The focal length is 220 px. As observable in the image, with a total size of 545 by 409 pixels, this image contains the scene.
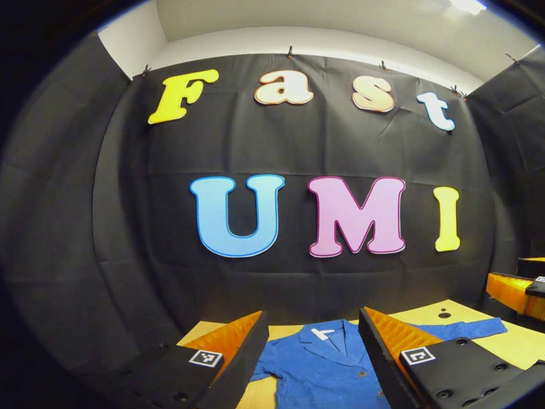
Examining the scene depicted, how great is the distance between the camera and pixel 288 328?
2.280 ft

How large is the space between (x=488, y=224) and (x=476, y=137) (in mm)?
580

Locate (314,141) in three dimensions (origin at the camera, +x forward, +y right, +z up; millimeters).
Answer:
(760, 151, 273)

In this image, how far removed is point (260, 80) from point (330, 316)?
1.151 m

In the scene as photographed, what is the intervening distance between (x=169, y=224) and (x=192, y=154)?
0.988ft

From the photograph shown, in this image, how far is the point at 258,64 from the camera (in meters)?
0.780

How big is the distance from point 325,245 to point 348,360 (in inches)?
17.77

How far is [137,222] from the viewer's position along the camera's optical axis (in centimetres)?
72.5

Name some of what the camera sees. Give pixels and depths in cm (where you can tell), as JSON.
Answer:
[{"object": "wooden table", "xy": [524, 345]}, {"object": "blue button-front shirt", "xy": [317, 381], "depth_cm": 34.2}]

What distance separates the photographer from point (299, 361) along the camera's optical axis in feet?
1.471

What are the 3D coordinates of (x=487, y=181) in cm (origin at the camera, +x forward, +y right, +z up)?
(70.9, 115.4, 18.5)

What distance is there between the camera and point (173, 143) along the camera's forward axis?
2.452ft

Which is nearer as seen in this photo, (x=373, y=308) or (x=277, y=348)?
(x=277, y=348)

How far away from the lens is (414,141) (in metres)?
0.743

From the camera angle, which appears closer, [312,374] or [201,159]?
[312,374]

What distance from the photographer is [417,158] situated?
0.734m

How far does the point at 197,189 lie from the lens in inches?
28.96
